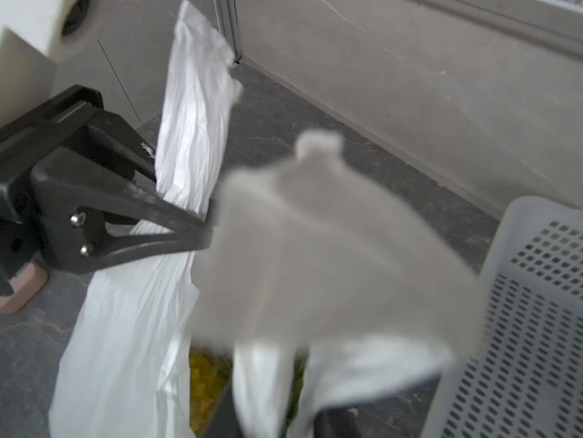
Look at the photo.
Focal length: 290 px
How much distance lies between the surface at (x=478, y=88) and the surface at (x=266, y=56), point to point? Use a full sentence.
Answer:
Measured in 3D, the distance from the surface at (x=478, y=88) to the surface at (x=266, y=56) is 45.1 cm.
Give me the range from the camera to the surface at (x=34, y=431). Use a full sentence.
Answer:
The surface at (x=34, y=431) has a depth from the camera of 33.5 cm.
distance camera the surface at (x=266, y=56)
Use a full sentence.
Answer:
The distance from the camera to the surface at (x=266, y=56) is 67.1 cm.
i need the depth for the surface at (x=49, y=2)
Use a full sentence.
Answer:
The surface at (x=49, y=2) sits 9.0 cm from the camera.
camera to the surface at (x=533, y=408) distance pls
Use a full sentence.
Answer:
From the lens, the surface at (x=533, y=408) is about 33.8 cm away.
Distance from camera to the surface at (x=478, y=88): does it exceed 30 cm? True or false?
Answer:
true
